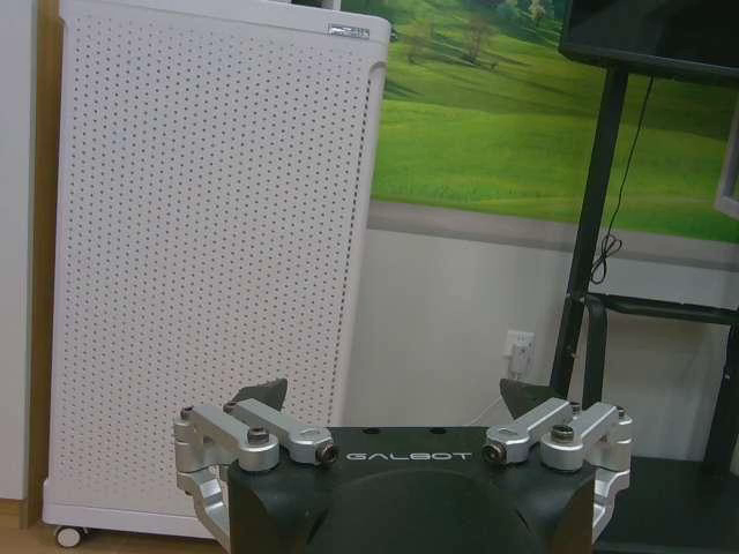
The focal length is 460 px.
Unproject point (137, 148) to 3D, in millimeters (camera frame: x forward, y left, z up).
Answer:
(795, 408, 241)

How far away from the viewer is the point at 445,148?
51.70 inches

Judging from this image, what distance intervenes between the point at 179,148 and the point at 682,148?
1.367m

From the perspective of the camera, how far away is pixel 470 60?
4.196 feet

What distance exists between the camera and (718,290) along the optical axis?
139.2 cm

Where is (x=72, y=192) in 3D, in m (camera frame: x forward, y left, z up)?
(0.804, 0.530, 0.166)

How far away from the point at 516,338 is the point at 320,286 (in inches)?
31.20

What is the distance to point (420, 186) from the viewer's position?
4.356 feet

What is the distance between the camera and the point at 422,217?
134.1 cm

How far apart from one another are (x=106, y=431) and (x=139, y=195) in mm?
452

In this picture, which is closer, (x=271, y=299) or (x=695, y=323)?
(x=271, y=299)

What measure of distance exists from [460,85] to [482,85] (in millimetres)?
63

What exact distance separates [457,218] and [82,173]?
93.9 cm

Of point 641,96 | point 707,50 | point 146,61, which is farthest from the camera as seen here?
point 641,96

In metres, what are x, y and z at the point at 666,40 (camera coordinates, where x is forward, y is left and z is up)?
(1.040, -0.683, 0.564)

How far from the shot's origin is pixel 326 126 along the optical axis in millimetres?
797

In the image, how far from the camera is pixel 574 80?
4.236 ft

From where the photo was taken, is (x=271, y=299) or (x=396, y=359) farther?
(x=396, y=359)

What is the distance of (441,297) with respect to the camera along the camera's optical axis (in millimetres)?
1377

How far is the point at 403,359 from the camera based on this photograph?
1.405 metres

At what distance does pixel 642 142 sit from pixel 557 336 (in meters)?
0.621

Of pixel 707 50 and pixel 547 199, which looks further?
pixel 547 199

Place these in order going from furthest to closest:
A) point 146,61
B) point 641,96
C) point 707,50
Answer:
point 641,96 > point 707,50 > point 146,61
